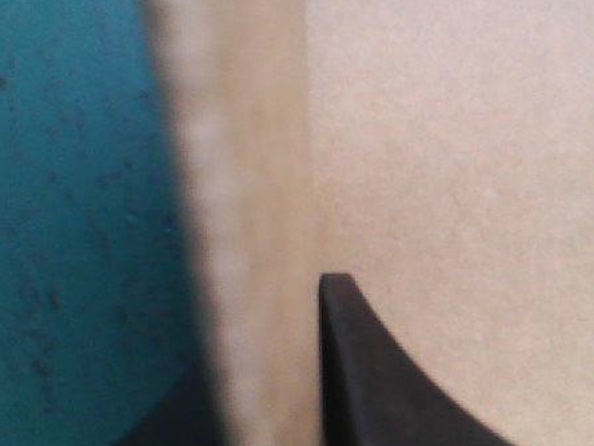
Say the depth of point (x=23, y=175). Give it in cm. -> It's 17.0 centimeters away.
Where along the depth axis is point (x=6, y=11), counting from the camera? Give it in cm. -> Point (x=6, y=11) sits about 15.7 centimeters away.
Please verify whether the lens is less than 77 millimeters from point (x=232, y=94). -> no
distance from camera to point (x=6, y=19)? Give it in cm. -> I'd estimate 15.8 centimeters.
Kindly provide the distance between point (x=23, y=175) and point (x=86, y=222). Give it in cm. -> Estimated: 2.0 centimeters.
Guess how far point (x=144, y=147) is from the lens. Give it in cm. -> About 16.4 centimeters from the camera.
